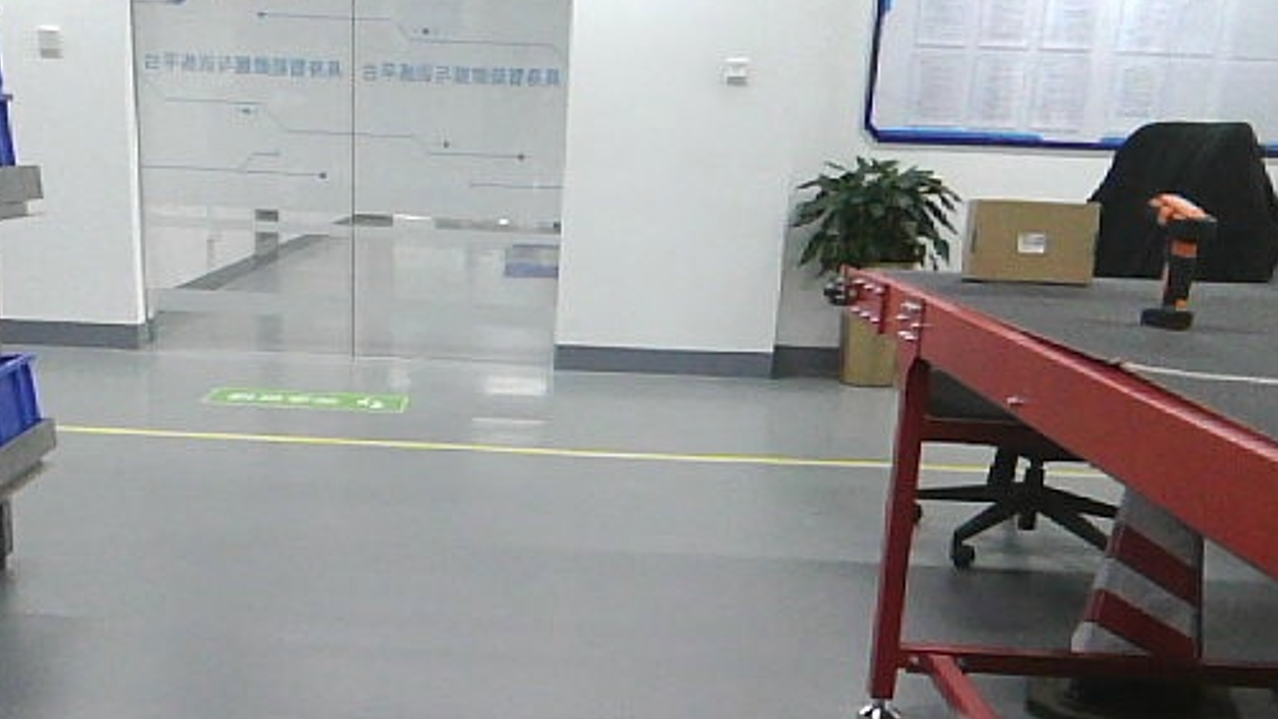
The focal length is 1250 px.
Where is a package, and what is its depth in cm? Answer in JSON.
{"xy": [1019, 240], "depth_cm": 237.4}
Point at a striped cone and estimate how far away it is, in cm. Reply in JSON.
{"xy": [1144, 610], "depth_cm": 222.5}
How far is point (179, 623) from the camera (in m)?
2.60
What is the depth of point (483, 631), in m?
2.61
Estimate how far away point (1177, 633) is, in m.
2.21
